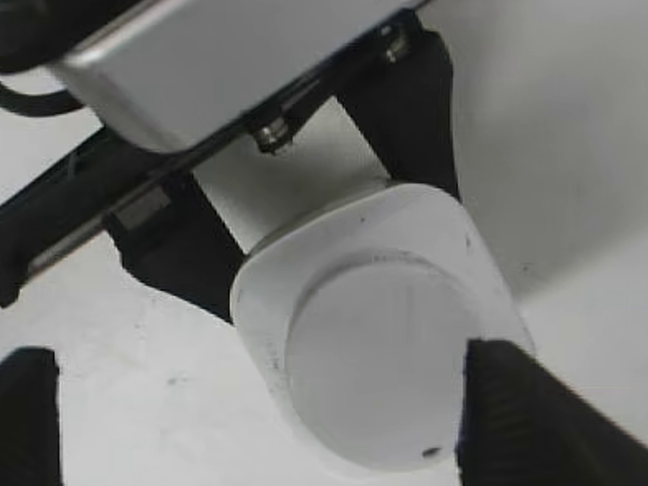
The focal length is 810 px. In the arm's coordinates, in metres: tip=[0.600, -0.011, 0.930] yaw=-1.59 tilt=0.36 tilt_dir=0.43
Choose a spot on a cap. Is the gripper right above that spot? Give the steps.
Cap: pixel (384, 336)
Where the gripper would land: (280, 361)
Gap right in the picture ~ 0.019 m
Gap up in the picture ~ 0.005 m
Picture right, in the arm's axes = (cos(yaw), sin(yaw)) = (cos(-1.59), sin(-1.59)) = (-0.019, -1.000)
Picture up, in the arm's axes = (-sin(yaw), cos(yaw)) = (1.000, -0.019)
Move = gap right * picture right + gap up * picture up = 0.019 * (-0.019, -1.000) + 0.005 * (1.000, -0.019) = (0.005, -0.019) m
New position = tip + move = (0.600, -0.011) + (0.005, -0.019) = (0.605, -0.030) m
Distance to move = sqrt(0.005**2 + (-0.019)**2) = 0.01965 m
Lined up (within 0.02 m)? 0.01965 < 0.02, so yes
